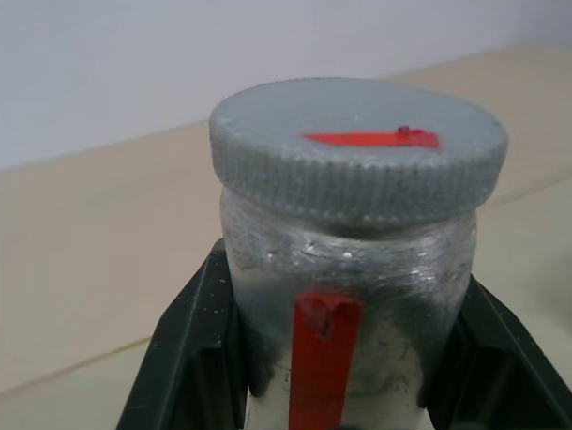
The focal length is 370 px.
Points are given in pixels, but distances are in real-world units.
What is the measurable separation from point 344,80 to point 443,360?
5.8 cm

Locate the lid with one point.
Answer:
(357, 148)

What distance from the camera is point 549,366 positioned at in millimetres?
57

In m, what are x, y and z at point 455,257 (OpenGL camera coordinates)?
(0.026, -0.006, -0.056)

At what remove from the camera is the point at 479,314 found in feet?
0.208

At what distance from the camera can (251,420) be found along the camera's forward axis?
7.4 centimetres

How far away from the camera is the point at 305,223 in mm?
52

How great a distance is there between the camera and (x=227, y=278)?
69 millimetres

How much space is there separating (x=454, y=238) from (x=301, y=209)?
0.92 inches

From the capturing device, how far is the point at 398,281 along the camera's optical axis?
0.053 metres

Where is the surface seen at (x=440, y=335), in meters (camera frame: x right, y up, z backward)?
(0.025, -0.020, -0.060)

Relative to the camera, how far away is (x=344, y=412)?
0.205 ft

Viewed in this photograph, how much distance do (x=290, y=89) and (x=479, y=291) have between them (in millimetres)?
53

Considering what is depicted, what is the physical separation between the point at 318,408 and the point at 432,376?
2.1 cm

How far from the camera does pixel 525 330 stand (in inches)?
2.44
